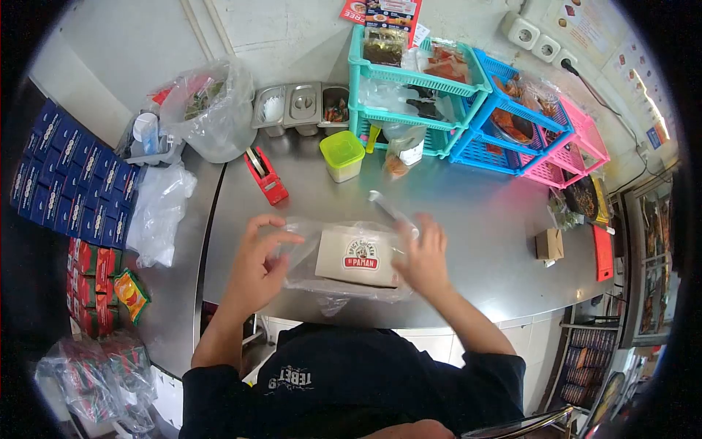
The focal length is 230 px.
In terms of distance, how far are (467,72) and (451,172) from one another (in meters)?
0.349

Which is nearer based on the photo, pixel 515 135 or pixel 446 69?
pixel 446 69

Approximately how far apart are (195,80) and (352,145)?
1.754 ft

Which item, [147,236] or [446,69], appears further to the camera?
[147,236]

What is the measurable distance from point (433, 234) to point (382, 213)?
0.238 meters

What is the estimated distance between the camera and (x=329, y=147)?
21.13 inches

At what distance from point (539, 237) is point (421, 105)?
1.938ft

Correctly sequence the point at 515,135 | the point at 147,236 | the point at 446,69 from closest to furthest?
the point at 446,69, the point at 515,135, the point at 147,236

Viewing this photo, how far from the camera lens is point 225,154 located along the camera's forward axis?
0.583 m

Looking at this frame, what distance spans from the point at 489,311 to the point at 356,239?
0.547 metres

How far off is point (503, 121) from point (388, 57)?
1.253 feet

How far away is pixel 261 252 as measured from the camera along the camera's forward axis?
0.823 feet

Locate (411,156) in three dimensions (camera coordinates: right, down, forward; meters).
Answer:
(0.168, -0.159, 0.519)

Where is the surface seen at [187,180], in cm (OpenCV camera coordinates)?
(-49.1, -13.1, 58.4)

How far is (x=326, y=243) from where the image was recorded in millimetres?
459

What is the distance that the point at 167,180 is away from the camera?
56.4 cm

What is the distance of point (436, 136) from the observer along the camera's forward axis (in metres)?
0.637

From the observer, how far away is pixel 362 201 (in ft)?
2.139

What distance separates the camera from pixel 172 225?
55.0cm

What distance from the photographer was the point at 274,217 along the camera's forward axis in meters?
0.284

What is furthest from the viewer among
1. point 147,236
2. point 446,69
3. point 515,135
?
point 147,236

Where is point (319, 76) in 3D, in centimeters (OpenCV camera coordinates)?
(-7.1, -44.7, 59.0)
